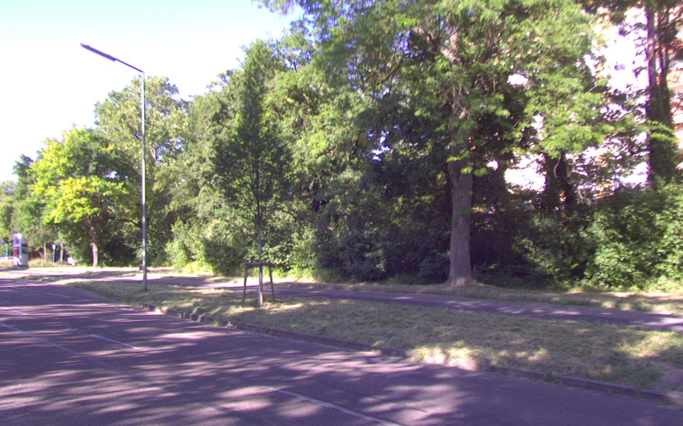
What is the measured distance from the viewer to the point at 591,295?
54.8 ft

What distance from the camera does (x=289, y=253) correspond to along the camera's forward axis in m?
26.8

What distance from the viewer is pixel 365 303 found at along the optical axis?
535 inches

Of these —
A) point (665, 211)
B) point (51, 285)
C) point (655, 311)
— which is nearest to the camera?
point (655, 311)

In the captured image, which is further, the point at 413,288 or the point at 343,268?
the point at 343,268

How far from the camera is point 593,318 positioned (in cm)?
1137

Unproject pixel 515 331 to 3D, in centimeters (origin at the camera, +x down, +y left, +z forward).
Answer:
(207, -312, 912)

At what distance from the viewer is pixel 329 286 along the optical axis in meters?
20.2

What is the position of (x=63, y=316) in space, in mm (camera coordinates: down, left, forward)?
(2682, 7396, 12782)

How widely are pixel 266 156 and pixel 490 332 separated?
7269 millimetres

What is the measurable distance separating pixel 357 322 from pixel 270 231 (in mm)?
15976

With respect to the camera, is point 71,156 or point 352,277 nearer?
point 352,277

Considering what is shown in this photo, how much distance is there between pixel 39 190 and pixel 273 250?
26.4 metres

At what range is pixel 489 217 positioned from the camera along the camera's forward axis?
75.3 feet

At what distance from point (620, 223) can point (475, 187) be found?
4.98 metres

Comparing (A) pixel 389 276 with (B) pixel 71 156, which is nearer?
(A) pixel 389 276

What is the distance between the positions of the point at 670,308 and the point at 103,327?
43.7 ft

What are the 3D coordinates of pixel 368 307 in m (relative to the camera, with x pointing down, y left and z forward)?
(2.38, -0.67, 12.82)

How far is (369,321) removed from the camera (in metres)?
10.7

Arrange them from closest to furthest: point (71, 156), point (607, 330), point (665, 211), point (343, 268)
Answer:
point (607, 330) < point (665, 211) < point (343, 268) < point (71, 156)

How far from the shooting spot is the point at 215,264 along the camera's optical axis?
28.5 metres

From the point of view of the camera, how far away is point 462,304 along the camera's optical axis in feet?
46.4

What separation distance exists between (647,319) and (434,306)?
15.9 feet
